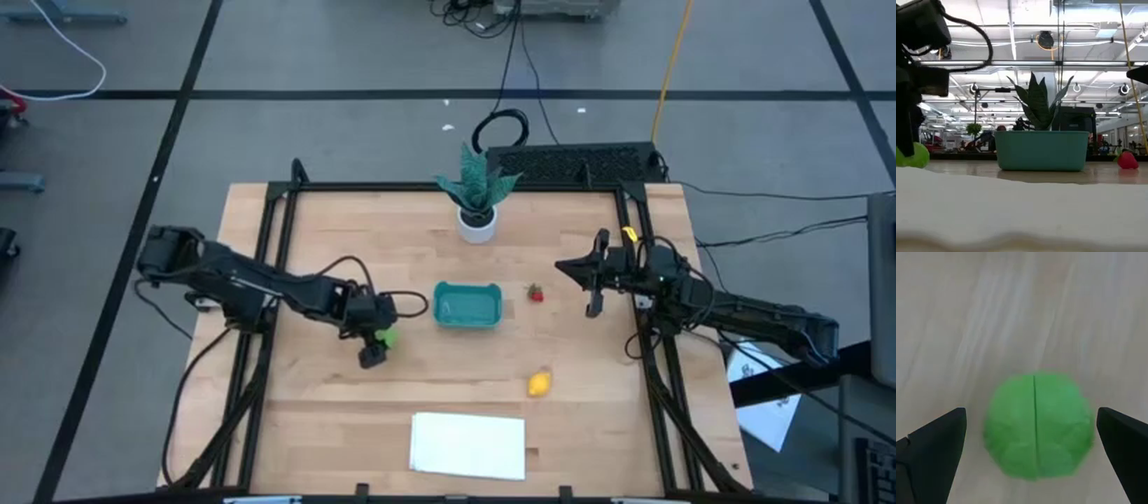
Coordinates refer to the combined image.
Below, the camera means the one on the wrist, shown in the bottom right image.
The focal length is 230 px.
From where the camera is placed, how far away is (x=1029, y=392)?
0.096 metres

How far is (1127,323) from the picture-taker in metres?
0.136

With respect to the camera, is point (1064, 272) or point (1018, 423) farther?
point (1064, 272)

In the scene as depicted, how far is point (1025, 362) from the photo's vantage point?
5.02 inches

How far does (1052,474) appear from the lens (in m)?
0.093

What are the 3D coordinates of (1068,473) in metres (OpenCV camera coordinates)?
(0.020, 0.040, 0.096)

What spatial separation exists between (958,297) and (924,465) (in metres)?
0.089

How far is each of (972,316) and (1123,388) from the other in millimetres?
97

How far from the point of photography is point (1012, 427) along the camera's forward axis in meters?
0.090

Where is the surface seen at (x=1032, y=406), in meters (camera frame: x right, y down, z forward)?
(0.004, 0.012, 0.093)

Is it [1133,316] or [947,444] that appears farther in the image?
[1133,316]

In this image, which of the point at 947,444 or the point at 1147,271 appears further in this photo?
the point at 1147,271

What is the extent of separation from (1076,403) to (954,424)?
0.051m

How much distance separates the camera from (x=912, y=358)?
0.118 meters

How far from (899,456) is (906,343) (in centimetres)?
7.5

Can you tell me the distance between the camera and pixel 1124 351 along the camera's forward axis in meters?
0.136

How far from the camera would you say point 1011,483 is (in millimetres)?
127
